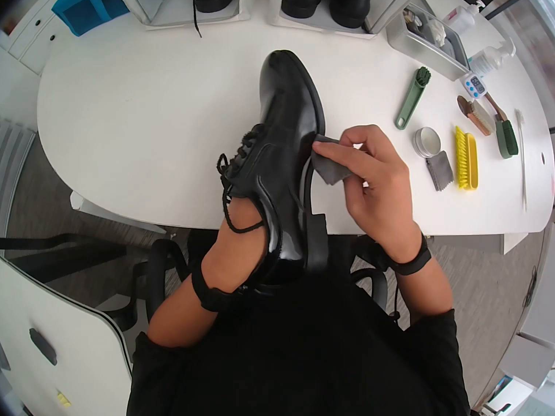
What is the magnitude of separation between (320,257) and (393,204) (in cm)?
11.0

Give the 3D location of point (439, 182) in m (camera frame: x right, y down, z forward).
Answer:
(0.311, -0.050, 0.348)

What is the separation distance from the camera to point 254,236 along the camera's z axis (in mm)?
217

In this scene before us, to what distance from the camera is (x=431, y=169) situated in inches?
13.62

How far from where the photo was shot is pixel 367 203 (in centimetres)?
21.3

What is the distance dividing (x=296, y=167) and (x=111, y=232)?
1176 millimetres

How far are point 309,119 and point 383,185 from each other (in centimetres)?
10.5

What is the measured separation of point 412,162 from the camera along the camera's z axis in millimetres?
353

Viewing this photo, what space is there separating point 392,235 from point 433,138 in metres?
0.26

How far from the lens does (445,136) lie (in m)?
0.36

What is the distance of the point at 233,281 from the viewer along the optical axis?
8.93 inches

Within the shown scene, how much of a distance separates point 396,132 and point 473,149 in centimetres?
22.3

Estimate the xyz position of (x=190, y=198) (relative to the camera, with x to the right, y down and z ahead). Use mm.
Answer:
(-124, -14, 302)

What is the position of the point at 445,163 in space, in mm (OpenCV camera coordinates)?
(327, -90, 345)

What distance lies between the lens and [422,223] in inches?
13.83

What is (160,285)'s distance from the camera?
400 mm

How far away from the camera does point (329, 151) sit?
215 millimetres

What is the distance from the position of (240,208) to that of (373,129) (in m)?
0.16
